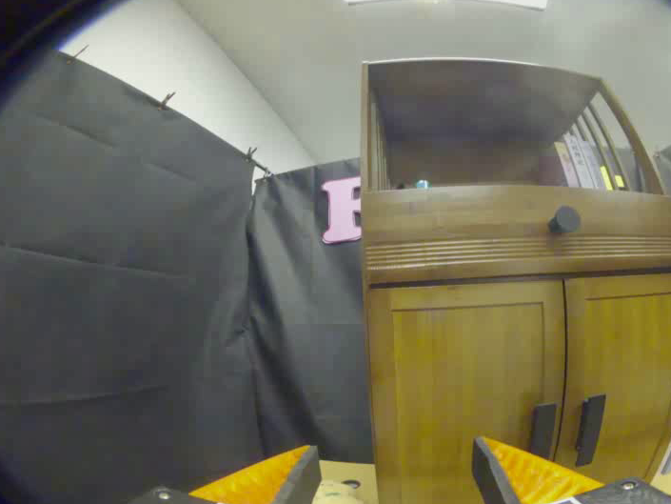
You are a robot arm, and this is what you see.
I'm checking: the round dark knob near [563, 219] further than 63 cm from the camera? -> no
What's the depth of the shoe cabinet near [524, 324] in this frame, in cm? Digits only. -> 28
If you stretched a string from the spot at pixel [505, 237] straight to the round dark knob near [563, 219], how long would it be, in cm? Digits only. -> 8
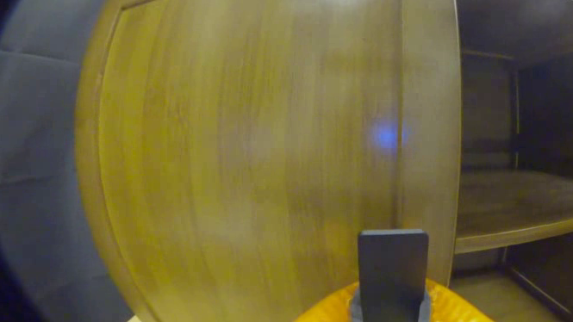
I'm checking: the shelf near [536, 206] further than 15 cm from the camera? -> yes
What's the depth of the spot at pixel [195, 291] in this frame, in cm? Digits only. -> 20
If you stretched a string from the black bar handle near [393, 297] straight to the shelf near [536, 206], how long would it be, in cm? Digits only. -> 21
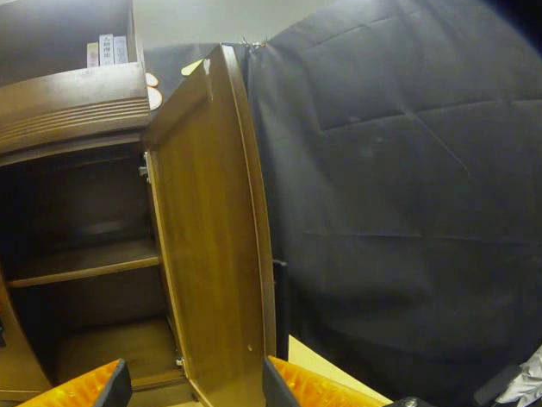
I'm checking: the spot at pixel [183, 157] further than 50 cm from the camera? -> no
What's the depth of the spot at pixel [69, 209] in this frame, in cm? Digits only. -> 59
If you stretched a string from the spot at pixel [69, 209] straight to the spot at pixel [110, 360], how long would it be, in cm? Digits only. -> 46
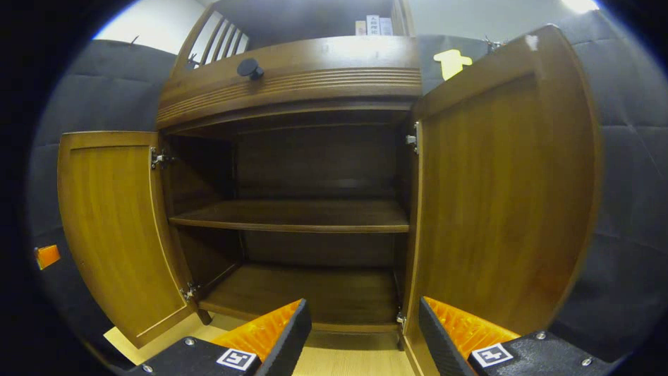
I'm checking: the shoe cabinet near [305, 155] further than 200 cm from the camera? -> no
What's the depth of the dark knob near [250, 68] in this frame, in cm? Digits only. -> 32
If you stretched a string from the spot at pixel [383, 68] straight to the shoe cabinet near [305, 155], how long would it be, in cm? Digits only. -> 44
